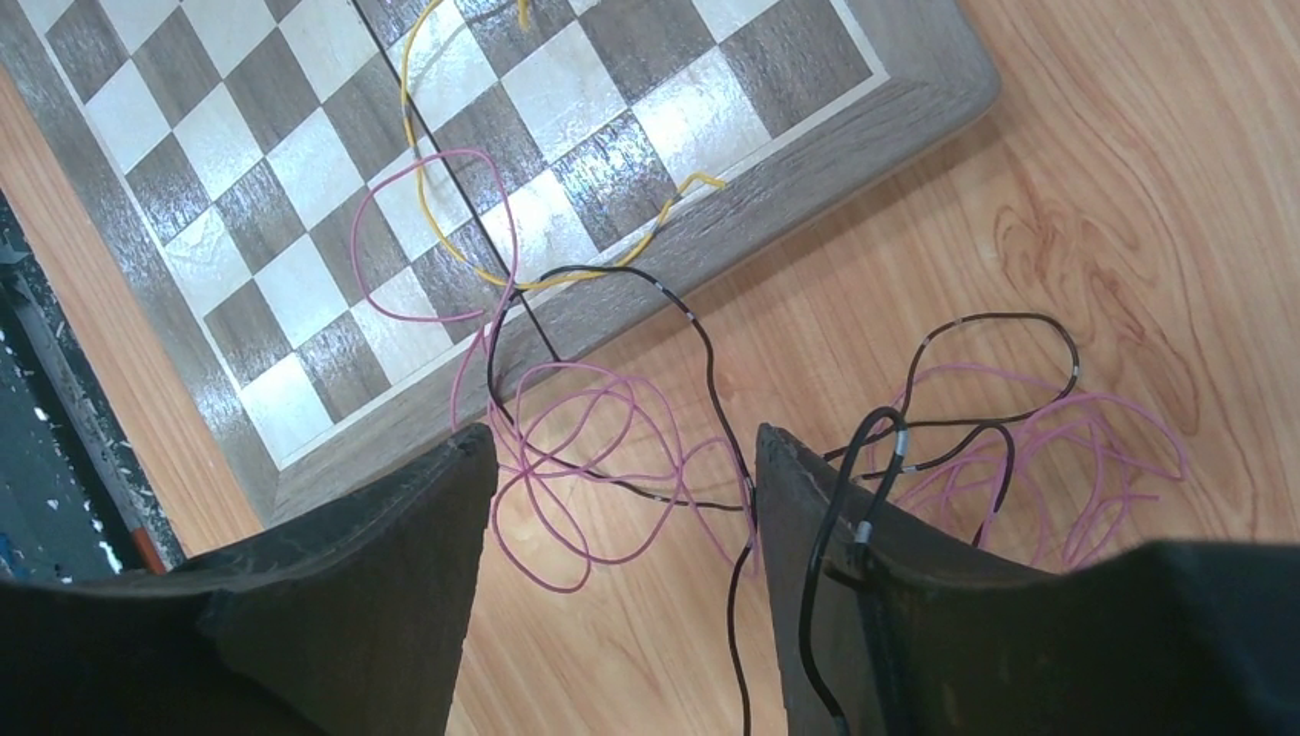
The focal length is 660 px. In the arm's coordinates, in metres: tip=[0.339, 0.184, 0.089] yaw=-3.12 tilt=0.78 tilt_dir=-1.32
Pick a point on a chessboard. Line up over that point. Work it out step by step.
Chessboard: pixel (213, 106)
Where the gripper would land: (679, 390)
Offset right in the picture ≈ -0.162 m
Offset up in the picture ≈ 0.100 m
Picture right, in the arm's axes = (cos(yaw), sin(yaw)) = (cos(-3.12), sin(-3.12)) = (-1.000, -0.022)
Picture up, in the arm's axes = (-sin(yaw), cos(yaw)) = (0.022, -1.000)
Move = offset right × picture right + offset up × picture up = -0.162 × (-1.000, -0.022) + 0.100 × (0.022, -1.000) = (0.164, -0.096) m
Goal = tip + move = (0.339, 0.184) + (0.164, -0.096) = (0.503, 0.088) m
Length of the move = √(0.164² + (-0.096)²) = 0.190 m
Lined up before the move (within 0.02 m)? 0.190 ≥ 0.02, so no
